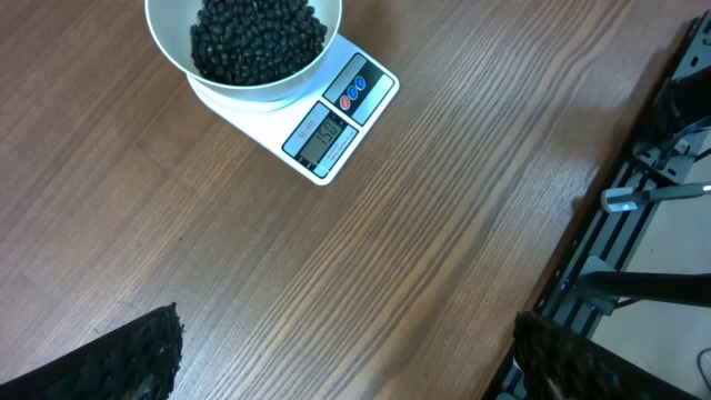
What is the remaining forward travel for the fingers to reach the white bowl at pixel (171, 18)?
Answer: roughly 295 millimeters
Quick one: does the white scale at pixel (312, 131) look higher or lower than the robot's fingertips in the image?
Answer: higher
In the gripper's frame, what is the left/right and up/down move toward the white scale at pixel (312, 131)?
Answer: 46 millimeters left; 29 millimeters down
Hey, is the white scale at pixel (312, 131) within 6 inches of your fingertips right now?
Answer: no
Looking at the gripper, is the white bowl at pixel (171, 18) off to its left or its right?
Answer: left
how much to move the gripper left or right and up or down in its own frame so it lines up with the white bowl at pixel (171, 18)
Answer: 169 millimeters left; 79 millimeters up
